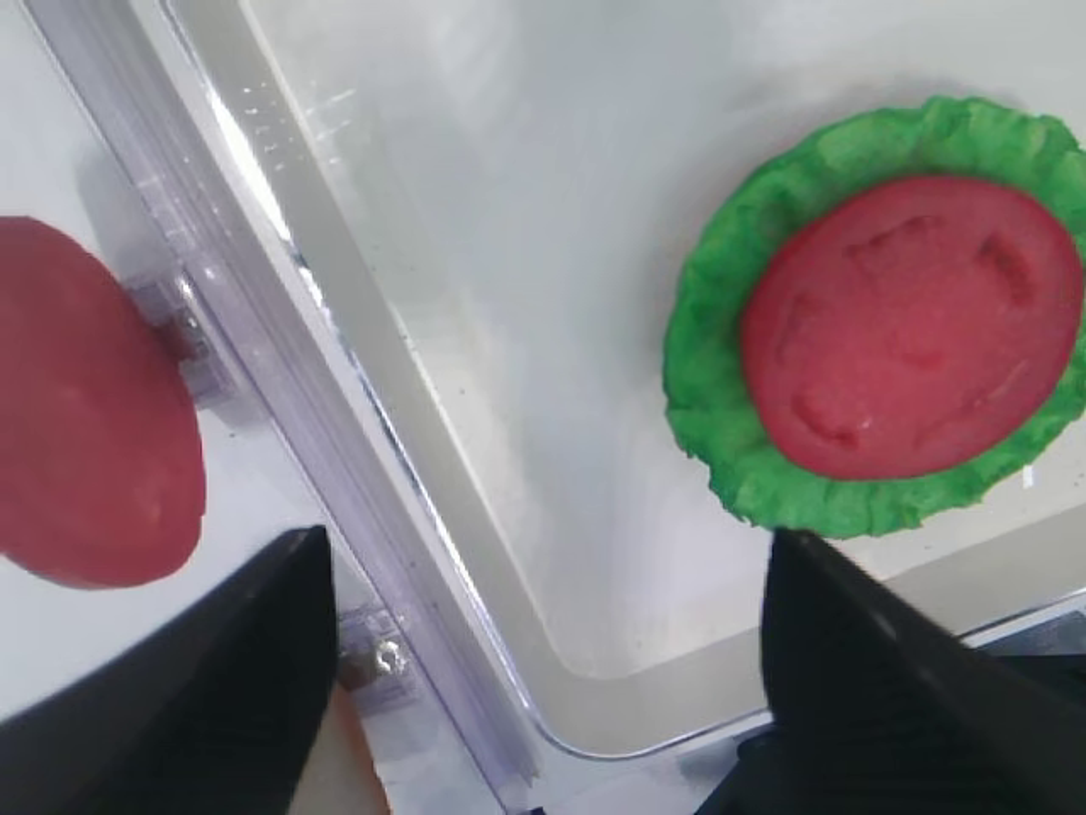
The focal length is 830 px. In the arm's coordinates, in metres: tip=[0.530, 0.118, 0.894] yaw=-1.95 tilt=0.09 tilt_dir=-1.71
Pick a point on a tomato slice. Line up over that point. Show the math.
Tomato slice: at (908, 325)
Going straight down, the gripper lands at: (508, 333)
Offset right in the image ~ 0.095 m
Offset up in the image ~ 0.009 m
Image right, in the arm's axes = (cos(yaw), sin(yaw)) = (cos(-1.95), sin(-1.95)) = (-0.370, -0.929)
Image up, in the arm's axes = (-sin(yaw), cos(yaw)) = (0.929, -0.370)
Move = offset right * image right + offset up * image up = 0.095 * (-0.370, -0.929) + 0.009 * (0.929, -0.370) = (-0.027, -0.092) m
Goal = tip + move = (0.530, 0.118) + (-0.027, -0.092) = (0.503, 0.026) m
Distance to move = sqrt((-0.027)**2 + (-0.092)**2) = 0.096 m
Lined up already (within 0.02 m)? 0.096 >= 0.02, so no
